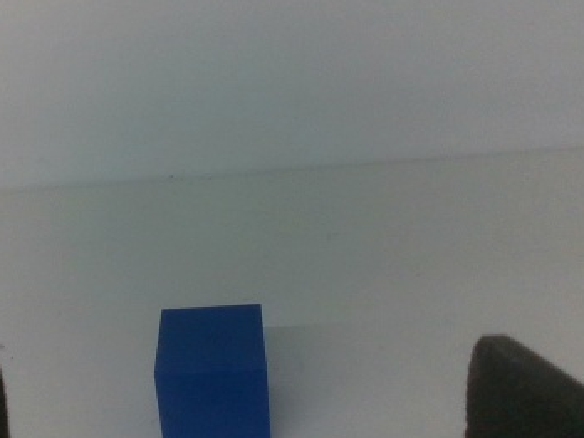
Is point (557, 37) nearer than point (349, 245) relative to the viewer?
No

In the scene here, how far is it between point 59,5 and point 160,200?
0.546 ft

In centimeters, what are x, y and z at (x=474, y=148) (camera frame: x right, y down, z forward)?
(14.9, -5.8, 64.6)

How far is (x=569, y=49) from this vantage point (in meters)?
0.615

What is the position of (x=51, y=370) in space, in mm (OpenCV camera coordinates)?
(-134, 84, 415)

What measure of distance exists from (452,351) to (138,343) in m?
0.175

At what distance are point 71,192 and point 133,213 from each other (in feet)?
0.233

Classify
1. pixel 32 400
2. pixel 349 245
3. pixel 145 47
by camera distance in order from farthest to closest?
pixel 145 47 → pixel 349 245 → pixel 32 400

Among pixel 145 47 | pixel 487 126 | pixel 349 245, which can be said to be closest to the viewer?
pixel 349 245

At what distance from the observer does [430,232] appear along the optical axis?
1.778 ft

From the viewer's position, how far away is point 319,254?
521 mm

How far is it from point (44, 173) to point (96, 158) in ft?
0.152

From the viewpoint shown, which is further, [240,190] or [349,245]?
[240,190]

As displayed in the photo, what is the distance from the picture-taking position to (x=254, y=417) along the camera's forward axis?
13.70 inches

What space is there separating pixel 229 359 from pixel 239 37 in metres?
0.313

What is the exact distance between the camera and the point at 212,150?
2.038 ft

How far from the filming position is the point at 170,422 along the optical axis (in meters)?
0.345

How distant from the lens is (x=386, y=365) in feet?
1.367

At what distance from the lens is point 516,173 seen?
0.620 metres

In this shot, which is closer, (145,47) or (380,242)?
(380,242)

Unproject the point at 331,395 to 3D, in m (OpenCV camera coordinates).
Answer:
(0.020, 0.090, 0.396)

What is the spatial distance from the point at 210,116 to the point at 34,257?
7.11 inches

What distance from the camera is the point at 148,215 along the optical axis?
1.887 feet
